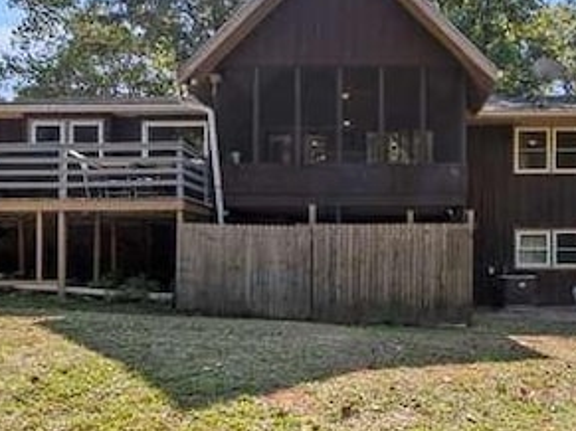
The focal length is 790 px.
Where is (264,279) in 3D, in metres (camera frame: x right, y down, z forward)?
(-0.39, 1.11, 13.60)

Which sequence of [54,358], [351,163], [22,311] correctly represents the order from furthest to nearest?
[351,163] > [22,311] > [54,358]

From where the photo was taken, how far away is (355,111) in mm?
19274

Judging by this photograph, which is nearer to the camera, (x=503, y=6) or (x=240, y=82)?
(x=240, y=82)

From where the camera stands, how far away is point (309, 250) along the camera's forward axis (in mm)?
13409

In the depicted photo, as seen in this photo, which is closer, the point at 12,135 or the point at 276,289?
the point at 276,289

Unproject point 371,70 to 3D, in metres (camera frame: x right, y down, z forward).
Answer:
(1.85, -3.17, 17.41)

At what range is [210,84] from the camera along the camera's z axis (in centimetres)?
1748

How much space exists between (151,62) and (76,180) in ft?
73.5

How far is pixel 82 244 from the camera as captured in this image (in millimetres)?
19761

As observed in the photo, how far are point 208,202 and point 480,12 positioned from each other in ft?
70.7

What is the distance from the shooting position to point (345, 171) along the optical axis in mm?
16454

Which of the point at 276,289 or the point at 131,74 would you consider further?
the point at 131,74

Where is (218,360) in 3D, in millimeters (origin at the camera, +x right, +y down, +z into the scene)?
(-706, 1511, 8206)

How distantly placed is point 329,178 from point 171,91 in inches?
979

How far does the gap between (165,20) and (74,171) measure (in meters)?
23.6

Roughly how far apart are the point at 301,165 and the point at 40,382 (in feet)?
32.4

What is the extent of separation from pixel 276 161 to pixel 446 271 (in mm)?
7007

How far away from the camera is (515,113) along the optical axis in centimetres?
1833

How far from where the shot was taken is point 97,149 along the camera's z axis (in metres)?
16.2

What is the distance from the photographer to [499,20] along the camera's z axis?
34381 mm

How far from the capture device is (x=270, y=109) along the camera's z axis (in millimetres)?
18328

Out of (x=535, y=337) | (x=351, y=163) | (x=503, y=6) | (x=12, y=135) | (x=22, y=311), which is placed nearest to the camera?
(x=535, y=337)
